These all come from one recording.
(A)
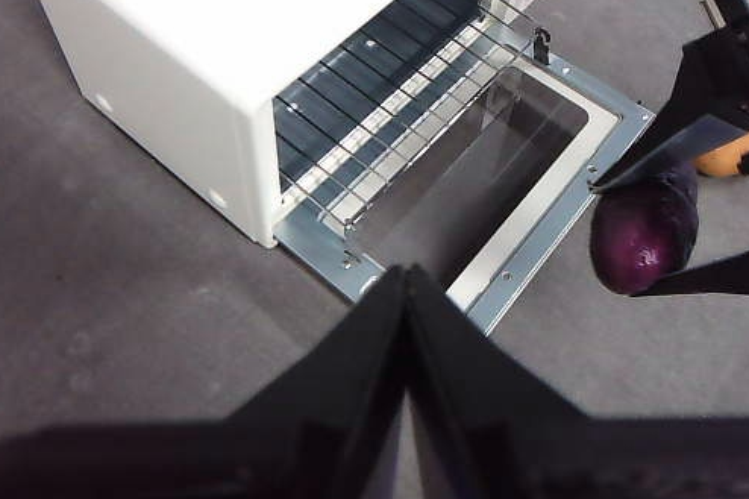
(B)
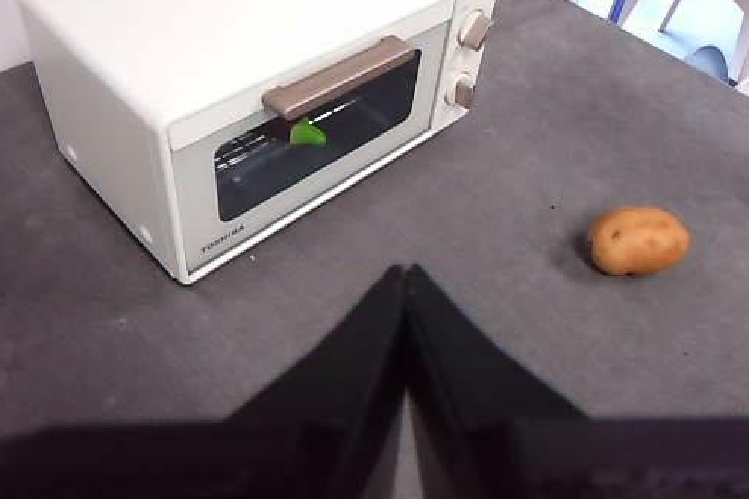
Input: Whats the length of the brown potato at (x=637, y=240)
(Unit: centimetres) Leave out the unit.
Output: 9.2
